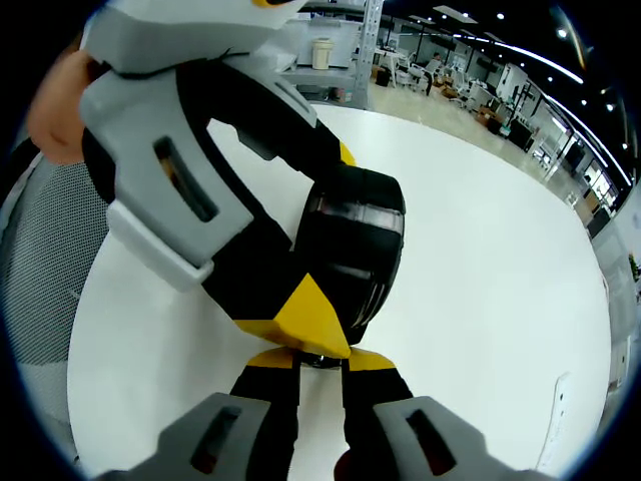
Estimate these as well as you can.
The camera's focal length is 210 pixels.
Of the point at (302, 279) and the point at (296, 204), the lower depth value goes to the point at (302, 279).
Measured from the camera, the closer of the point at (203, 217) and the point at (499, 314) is the point at (203, 217).
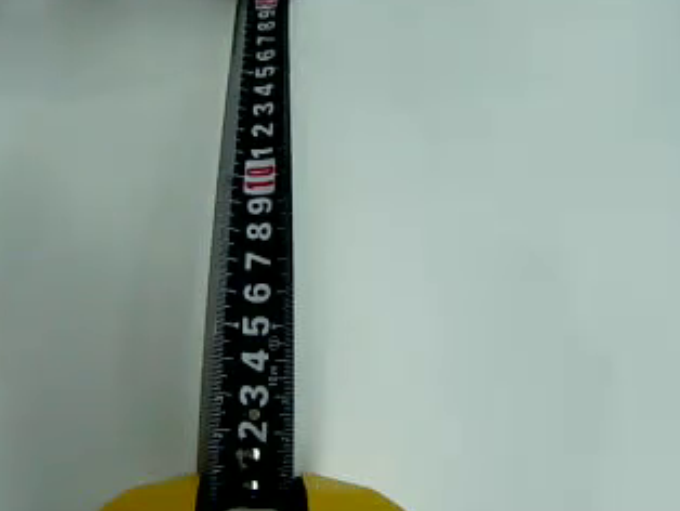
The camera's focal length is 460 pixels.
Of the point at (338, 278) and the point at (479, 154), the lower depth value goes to the point at (338, 278).
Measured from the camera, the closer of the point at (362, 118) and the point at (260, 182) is the point at (260, 182).
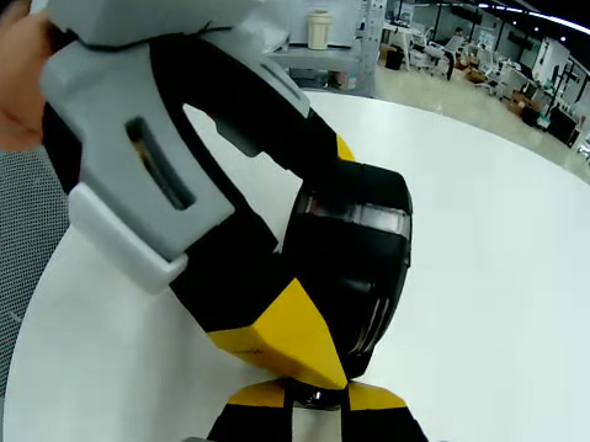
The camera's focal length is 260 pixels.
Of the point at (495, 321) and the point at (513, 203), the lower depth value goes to the point at (495, 321).
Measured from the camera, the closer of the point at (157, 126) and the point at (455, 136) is the point at (157, 126).
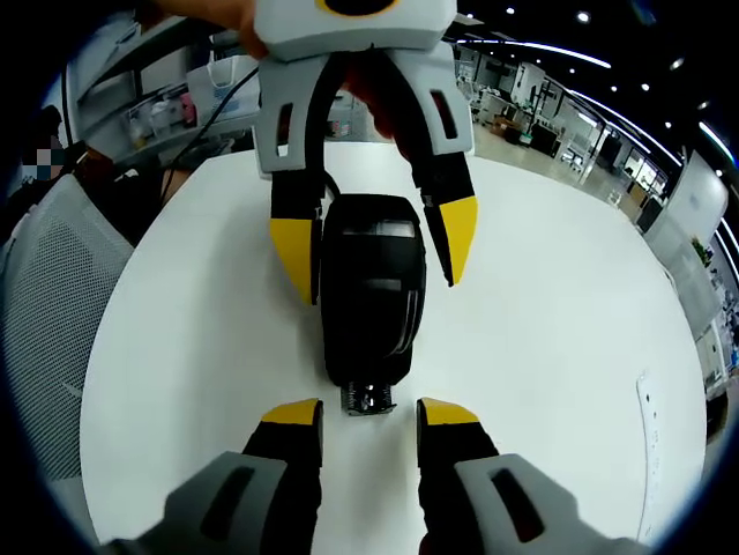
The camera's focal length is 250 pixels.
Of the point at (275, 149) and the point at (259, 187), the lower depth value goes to the point at (275, 149).
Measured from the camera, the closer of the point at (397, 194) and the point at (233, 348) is the point at (233, 348).
